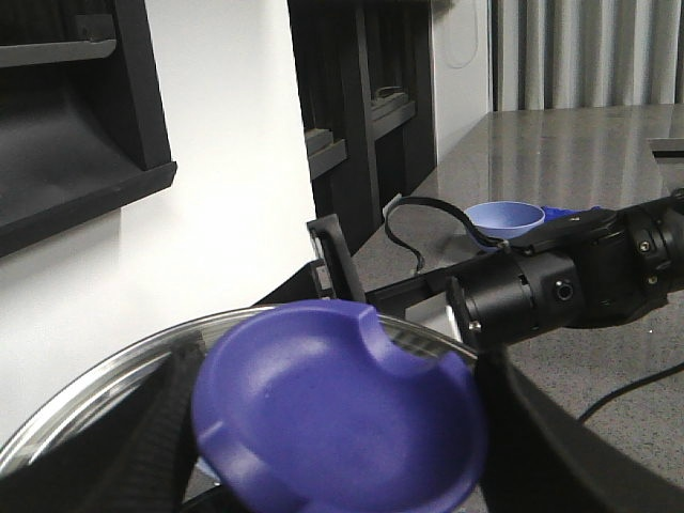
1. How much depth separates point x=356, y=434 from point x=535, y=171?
I'd say 143.3 cm.
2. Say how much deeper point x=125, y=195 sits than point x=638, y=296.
Around 13.4 cm deeper.
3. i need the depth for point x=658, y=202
Somewhere near 32.1 cm.
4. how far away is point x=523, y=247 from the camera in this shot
31.1 cm.
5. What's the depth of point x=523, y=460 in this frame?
That's 9.6 cm.
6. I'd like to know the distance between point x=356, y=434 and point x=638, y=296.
Approximately 26.4 cm.
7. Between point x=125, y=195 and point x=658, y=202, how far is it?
Close to 39.1 cm.
